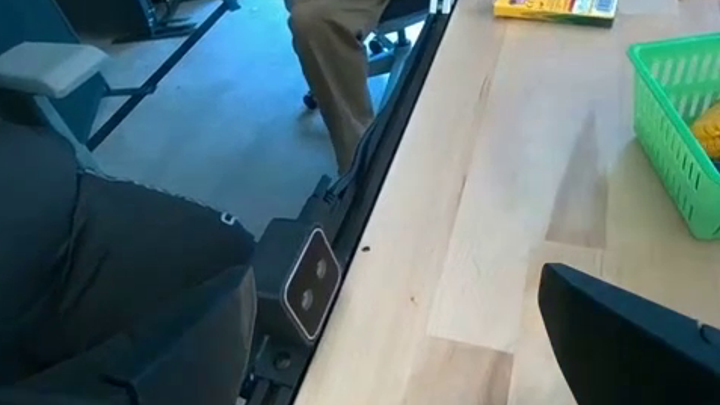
How much larger is the depth of the point at (127, 85) than that of the point at (329, 157)? I need it in metres. Number only. -> 0.56
distance from the point at (86, 188) to the point at (299, 331)? I need it in metres. Number only. -> 0.52
Based on this photo, what's the distance between the point at (329, 157) and the point at (237, 160)? I need it in metres. Number only. -> 0.33
what depth is the point at (714, 316) at
I need it in metres. Number only. -> 0.22
Say which is more distant from the camera: the point at (237, 160) or the point at (86, 188). -> point at (237, 160)
does the point at (186, 133) sit closer to the lens than the point at (299, 331) does -> No
I'm wondering how far the point at (127, 85) is from the point at (186, 133). I need it in metres. Number only. -> 0.57
